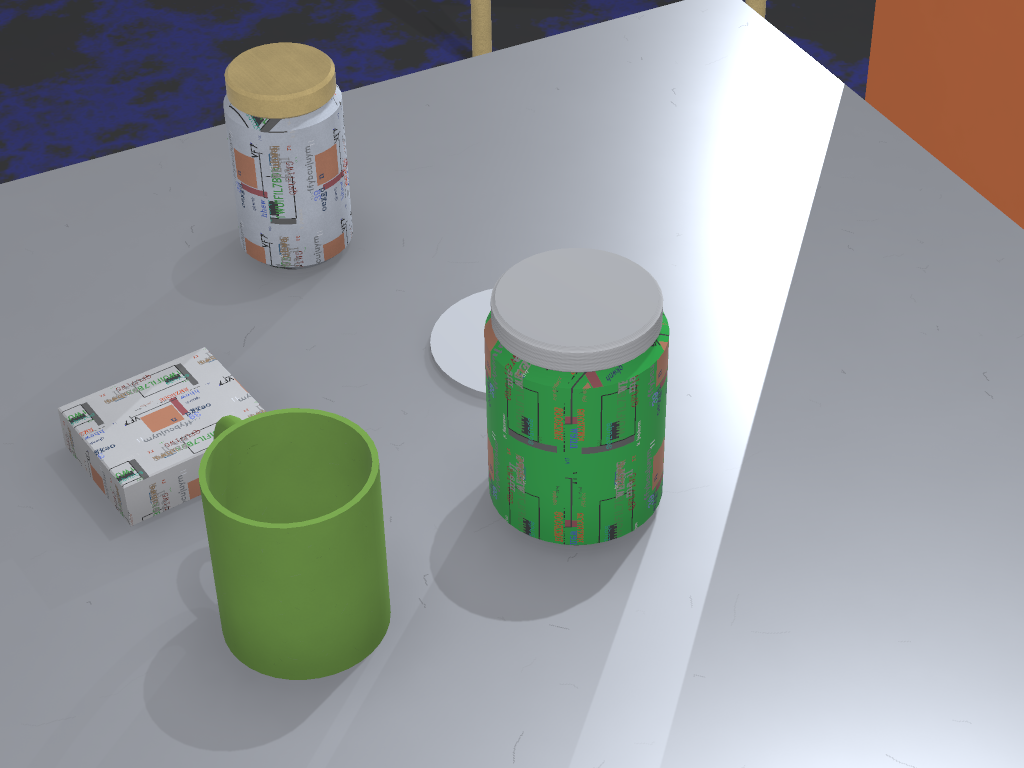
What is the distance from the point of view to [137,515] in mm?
996

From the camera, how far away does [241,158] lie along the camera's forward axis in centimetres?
111.9

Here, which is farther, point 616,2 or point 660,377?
point 616,2

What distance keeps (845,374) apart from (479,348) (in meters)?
0.20

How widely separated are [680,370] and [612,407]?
17.0 centimetres

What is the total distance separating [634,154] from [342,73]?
166.6 cm

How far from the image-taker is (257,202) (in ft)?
3.71

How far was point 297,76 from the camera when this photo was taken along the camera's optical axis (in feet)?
3.62

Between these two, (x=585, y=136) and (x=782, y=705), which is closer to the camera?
(x=782, y=705)

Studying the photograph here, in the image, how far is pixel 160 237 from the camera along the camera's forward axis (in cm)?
119.0

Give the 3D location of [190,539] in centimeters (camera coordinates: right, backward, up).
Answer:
(-15.8, -99.1, -7.7)

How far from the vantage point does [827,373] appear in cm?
108.2

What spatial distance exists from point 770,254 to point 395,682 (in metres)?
0.39

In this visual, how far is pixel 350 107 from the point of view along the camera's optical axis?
1.30 metres

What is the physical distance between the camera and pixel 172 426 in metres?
1.01

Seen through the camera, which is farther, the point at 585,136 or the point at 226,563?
the point at 585,136

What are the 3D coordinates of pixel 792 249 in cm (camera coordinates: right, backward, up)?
(16.3, -117.1, 7.8)
